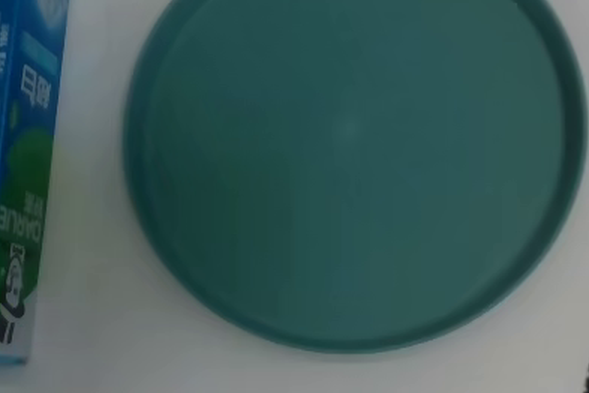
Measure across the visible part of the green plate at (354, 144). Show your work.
Physical size ≈ 22.6 cm
Edge pixels: (125, 132), (585, 132)
Apparent size = 585 − 125 = 460 px
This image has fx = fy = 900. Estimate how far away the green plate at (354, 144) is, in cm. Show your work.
Distance = focal length × physical size ÷ apparent size = 900 × 22.6 ÷ 460 = 44.2 cm
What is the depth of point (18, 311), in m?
0.457
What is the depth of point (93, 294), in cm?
46.8
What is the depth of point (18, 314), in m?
0.457
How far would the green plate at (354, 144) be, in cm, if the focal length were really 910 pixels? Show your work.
Distance = focal length × physical size ÷ apparent size = 910 × 22.6 ÷ 460 = 44.7 cm
